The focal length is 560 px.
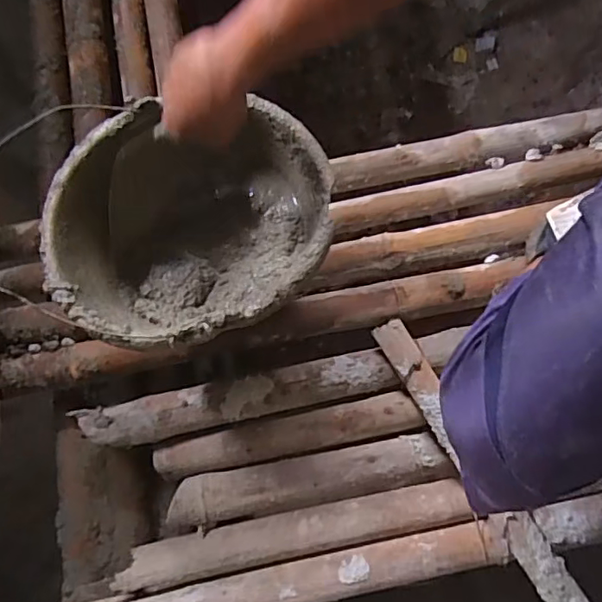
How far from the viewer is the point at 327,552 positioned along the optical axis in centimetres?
70.1

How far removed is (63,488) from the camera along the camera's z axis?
75.4cm

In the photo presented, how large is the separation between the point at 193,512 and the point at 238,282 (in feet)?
0.94

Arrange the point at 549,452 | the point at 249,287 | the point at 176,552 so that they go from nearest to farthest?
the point at 549,452 < the point at 249,287 < the point at 176,552

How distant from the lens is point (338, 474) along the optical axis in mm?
708

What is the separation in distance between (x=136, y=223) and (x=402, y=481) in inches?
17.78

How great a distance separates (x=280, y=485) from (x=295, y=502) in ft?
0.10

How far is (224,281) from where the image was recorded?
2.090 feet

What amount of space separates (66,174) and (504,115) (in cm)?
222.5

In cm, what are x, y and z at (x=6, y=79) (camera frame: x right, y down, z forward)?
(-76.5, -57.8, 139.1)

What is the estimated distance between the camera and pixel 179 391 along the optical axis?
2.345 ft

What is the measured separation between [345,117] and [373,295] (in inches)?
72.00

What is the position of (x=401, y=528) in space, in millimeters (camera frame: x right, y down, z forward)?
(122, 271, 712)

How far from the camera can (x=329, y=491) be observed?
28.04 inches

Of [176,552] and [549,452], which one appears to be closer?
[549,452]

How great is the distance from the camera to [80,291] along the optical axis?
0.56 m

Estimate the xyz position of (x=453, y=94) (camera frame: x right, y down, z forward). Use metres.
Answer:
(0.682, -0.926, 2.406)

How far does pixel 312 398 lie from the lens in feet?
2.35

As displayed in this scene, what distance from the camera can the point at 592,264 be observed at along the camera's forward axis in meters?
0.45

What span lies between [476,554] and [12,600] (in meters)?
0.95

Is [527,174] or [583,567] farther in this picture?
[583,567]

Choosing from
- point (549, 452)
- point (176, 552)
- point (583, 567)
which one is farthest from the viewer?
point (583, 567)

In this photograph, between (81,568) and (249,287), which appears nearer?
(249,287)
